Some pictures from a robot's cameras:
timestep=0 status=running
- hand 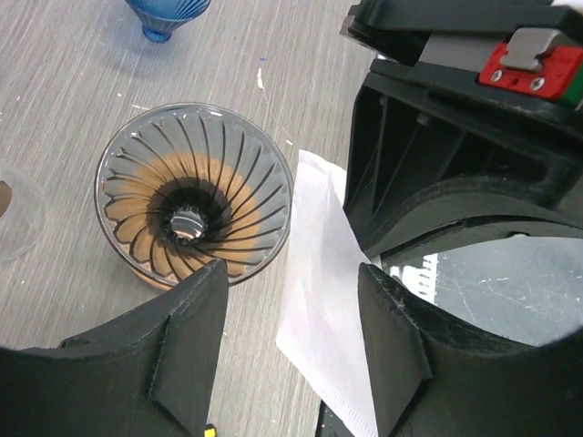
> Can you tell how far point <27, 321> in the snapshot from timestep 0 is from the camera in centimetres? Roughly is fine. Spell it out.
Thirty-four centimetres.
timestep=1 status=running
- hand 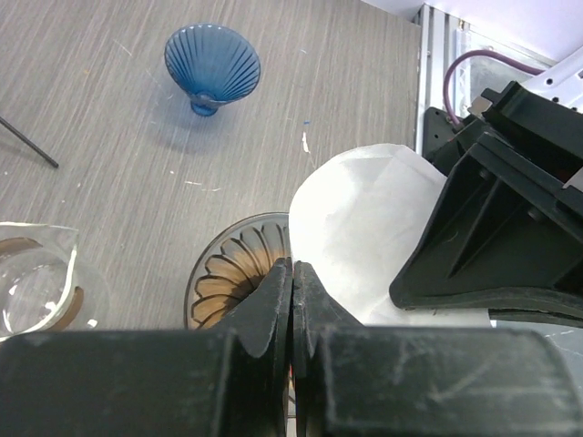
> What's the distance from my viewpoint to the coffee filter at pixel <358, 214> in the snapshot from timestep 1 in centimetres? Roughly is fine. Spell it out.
Seventeen centimetres.
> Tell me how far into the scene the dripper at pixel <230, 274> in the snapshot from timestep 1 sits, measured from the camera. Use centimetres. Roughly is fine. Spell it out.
Twenty-three centimetres.
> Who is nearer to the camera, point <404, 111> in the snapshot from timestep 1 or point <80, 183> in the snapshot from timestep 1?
Point <80, 183> in the snapshot from timestep 1.
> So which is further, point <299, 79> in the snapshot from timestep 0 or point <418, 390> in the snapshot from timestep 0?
Point <299, 79> in the snapshot from timestep 0.
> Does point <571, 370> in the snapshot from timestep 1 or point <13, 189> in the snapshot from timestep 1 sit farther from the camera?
Point <571, 370> in the snapshot from timestep 1.
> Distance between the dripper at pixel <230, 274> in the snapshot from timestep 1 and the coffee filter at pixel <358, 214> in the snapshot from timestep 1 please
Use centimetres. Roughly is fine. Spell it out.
Nine centimetres.
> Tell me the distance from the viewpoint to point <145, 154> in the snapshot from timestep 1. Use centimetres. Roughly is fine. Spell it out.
Forty-three centimetres.
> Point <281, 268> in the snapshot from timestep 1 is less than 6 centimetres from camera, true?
Nope.
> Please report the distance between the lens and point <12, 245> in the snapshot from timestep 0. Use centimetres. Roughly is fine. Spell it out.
Thirty-five centimetres.
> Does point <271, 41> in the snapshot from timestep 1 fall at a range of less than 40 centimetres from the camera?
Nope.
